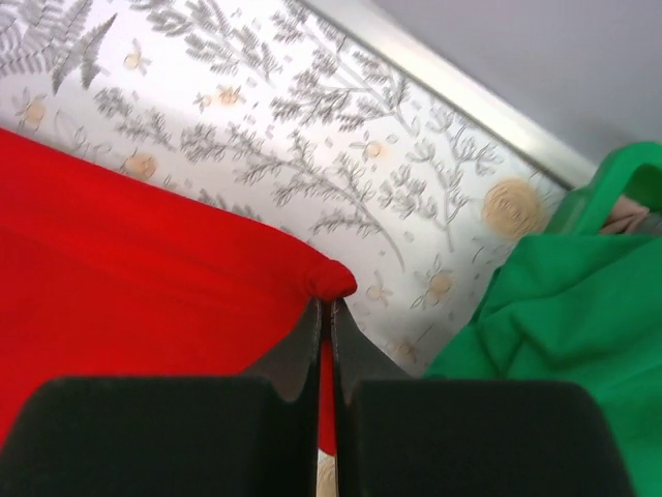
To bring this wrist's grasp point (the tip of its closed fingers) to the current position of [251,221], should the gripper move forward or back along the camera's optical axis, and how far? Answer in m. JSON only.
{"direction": "forward", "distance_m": 0.086}

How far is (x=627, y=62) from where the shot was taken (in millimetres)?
198

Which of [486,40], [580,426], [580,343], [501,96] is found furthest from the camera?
[501,96]

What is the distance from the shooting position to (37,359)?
0.747ft

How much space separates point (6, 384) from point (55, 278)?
6.3 cm

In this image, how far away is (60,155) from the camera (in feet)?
0.771

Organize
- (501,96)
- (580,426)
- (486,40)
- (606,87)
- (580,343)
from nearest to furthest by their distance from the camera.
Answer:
(580,426) → (580,343) → (606,87) → (486,40) → (501,96)

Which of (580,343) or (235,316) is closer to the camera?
(580,343)

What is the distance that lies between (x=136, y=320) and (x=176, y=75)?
0.496 ft

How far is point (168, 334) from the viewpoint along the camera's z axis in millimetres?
234

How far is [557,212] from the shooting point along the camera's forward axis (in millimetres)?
244

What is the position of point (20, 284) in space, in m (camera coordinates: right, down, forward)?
(-0.180, 0.018, 0.233)

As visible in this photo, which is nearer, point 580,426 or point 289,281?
point 580,426

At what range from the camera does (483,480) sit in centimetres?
2.9

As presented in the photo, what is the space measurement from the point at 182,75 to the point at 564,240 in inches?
9.18

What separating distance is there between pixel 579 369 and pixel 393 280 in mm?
121

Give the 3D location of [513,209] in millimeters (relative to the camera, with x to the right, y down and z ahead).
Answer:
(115, -27, 256)

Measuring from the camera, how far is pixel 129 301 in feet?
0.773

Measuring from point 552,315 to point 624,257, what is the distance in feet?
0.117

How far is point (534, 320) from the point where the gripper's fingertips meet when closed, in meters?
0.086

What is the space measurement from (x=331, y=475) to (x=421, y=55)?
0.260 metres

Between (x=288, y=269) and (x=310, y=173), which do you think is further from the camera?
(x=310, y=173)

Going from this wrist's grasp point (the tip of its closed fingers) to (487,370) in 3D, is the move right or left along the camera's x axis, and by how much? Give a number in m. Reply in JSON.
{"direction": "right", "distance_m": 0.069}

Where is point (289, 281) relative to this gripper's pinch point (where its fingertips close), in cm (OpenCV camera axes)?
(-2.3, -0.3, 8.2)

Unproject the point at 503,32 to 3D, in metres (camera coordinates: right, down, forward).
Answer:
(0.097, -0.124, 0.227)

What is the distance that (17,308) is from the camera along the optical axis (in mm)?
230

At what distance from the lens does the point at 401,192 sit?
0.254 meters
